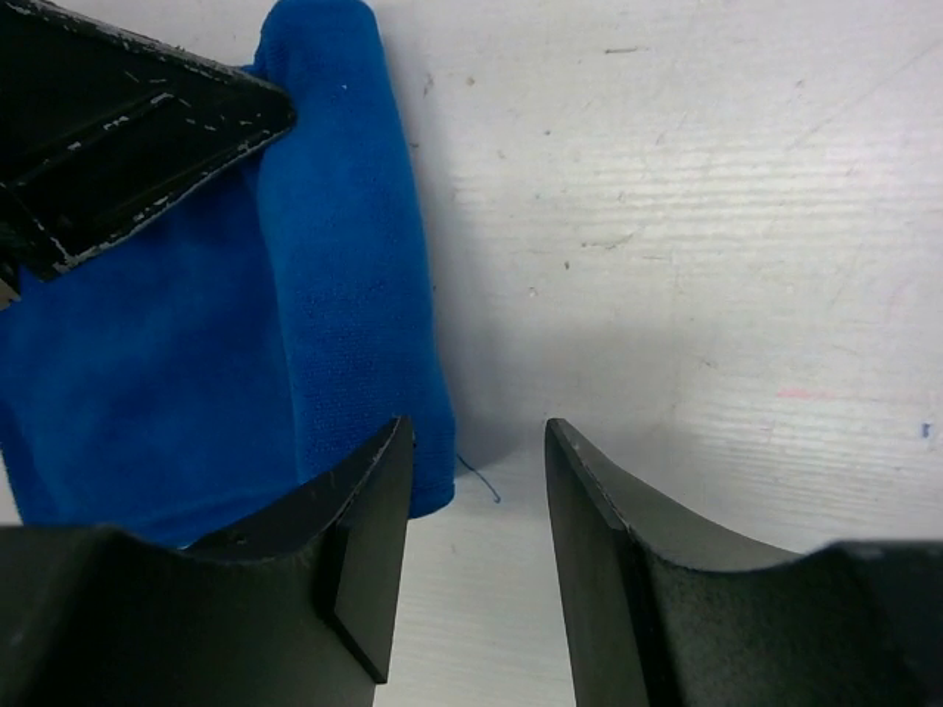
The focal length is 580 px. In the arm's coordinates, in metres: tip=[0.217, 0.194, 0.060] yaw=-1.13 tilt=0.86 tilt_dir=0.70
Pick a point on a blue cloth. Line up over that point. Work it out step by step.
Blue cloth: at (198, 371)
Where the gripper would land: (522, 408)
Gap right in the image ≈ -0.118 m
Gap up in the image ≈ 0.012 m
Image right, in the arm's axes = (cos(yaw), sin(yaw)) = (cos(-1.13), sin(-1.13)) = (0.427, -0.904)
Image up, in the arm's axes = (-sin(yaw), cos(yaw)) = (0.904, 0.427)
Move = gap right · image right + gap up · image up = -0.118 · (0.427, -0.904) + 0.012 · (0.904, 0.427) = (-0.040, 0.112) m
Goal = tip + move = (0.217, 0.194) + (-0.040, 0.112) = (0.177, 0.306) m
Length of the move = √((-0.040)² + 0.112²) = 0.119 m
Lined up already (within 0.02 m)? 0.119 ≥ 0.02, so no
